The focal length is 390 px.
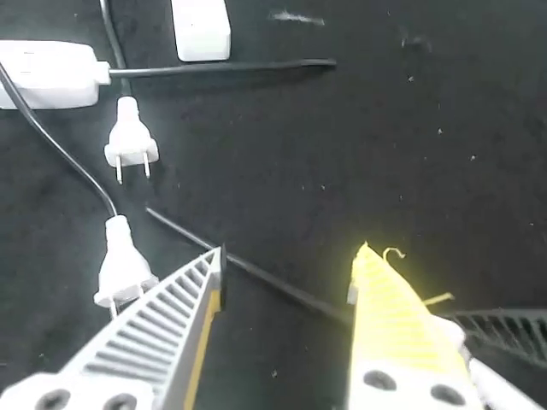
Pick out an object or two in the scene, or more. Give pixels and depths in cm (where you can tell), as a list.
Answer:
- loose plug (122,272): 16.0 cm
- thin black cable (256,272)

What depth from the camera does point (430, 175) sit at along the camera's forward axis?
21.2 centimetres

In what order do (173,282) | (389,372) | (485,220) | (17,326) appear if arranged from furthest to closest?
(485,220), (17,326), (173,282), (389,372)

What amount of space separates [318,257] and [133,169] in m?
0.100

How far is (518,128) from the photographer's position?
232mm

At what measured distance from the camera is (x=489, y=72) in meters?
0.252

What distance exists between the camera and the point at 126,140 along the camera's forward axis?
18.5 cm

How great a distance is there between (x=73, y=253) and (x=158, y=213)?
4.0cm

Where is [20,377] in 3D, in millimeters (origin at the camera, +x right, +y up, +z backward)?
(-94, -69, -151)

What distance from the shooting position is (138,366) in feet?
0.256

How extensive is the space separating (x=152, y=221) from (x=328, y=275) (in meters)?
0.086

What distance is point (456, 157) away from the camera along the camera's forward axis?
0.717 ft

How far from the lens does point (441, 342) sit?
0.082 metres

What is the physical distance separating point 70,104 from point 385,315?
184 mm

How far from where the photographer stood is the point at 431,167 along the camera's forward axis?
0.214 metres

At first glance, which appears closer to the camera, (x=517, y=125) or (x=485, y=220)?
(x=485, y=220)

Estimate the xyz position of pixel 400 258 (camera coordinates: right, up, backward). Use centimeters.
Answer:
(6.6, -2.9, -18.9)

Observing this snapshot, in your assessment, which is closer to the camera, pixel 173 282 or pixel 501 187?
pixel 173 282
